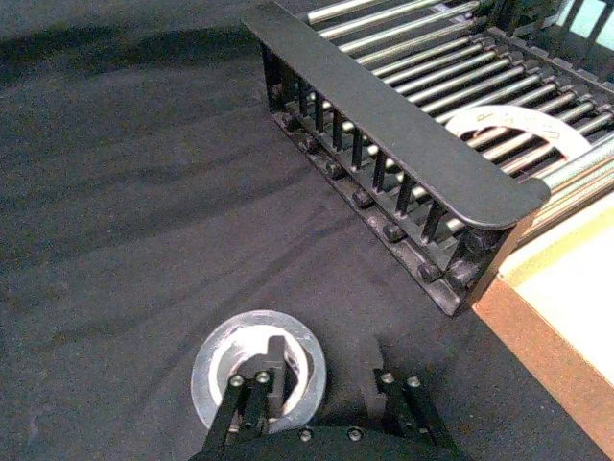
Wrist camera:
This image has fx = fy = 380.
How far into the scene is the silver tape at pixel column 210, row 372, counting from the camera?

0.176 m

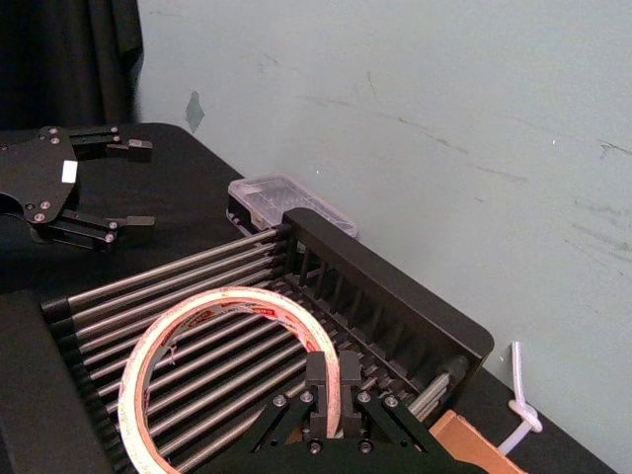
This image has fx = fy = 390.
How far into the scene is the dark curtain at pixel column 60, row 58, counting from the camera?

0.807 m

